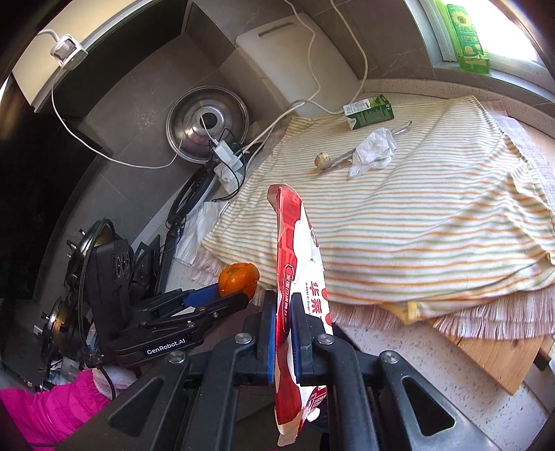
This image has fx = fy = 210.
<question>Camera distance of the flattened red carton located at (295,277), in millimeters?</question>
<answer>Approx. 125 millimeters</answer>
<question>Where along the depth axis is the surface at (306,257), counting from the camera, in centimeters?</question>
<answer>Approx. 14.3 centimeters</answer>
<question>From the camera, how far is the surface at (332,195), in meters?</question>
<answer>Approx. 0.317 meters</answer>
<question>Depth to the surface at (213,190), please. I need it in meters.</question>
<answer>Approx. 0.590 meters</answer>
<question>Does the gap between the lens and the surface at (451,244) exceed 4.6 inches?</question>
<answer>Yes</answer>
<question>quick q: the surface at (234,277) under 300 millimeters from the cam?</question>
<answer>Yes</answer>
